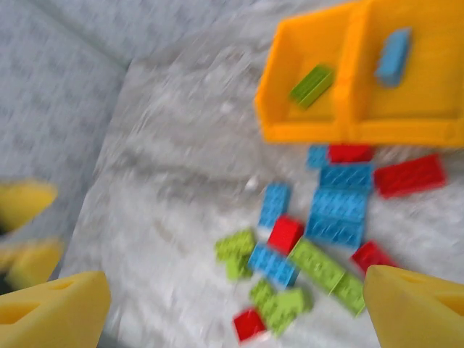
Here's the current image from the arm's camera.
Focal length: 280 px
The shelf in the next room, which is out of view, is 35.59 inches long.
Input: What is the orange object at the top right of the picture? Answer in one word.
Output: bin
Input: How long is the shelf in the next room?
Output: 35.59 inches
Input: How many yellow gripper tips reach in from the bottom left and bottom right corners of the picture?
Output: two
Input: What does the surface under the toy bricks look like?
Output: mottled pale grey and white
Input: how far should the hand go to the side and up or down to be in front of the blue brick at (391,56)
(in centimeters) Return JSON. Positive means right and up.
Output: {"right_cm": 19.8, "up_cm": 5.6}
